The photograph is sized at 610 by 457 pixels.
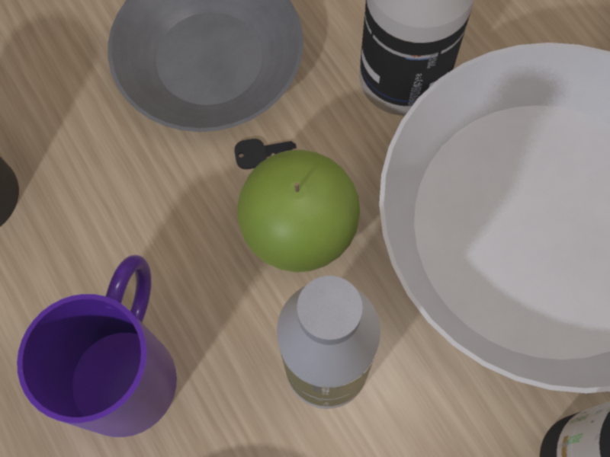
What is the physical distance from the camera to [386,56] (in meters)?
0.522

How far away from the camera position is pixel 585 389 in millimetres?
477

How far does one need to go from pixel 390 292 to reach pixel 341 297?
18.2cm

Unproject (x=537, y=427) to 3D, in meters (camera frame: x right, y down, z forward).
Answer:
(0.149, 0.128, 0.514)

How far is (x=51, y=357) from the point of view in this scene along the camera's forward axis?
48.1 centimetres

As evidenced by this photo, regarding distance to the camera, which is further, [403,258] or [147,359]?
[403,258]

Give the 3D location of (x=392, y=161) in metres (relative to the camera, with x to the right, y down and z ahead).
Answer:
(0.058, -0.045, 0.531)

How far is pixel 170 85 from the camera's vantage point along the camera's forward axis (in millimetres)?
595

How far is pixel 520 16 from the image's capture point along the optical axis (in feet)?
2.014

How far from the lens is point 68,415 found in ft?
1.541

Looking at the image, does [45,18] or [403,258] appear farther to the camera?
[45,18]

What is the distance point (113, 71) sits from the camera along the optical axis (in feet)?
1.894

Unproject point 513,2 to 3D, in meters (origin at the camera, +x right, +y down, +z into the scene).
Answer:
(0.161, -0.174, 0.618)

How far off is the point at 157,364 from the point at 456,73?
0.278m

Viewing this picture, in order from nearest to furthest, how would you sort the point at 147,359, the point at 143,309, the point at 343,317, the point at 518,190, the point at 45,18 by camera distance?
the point at 343,317 → the point at 147,359 → the point at 143,309 → the point at 518,190 → the point at 45,18

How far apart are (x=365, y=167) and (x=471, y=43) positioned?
13.1 centimetres

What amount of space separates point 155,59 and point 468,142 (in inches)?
9.45

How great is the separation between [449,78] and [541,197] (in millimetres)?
106

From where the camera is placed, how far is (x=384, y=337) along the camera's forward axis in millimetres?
535

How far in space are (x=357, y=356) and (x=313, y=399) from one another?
97mm

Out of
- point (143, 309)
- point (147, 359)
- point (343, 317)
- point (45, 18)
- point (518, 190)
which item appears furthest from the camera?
point (45, 18)

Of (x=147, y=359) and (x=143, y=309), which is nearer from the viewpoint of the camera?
(x=147, y=359)

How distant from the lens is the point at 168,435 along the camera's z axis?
20.35 inches
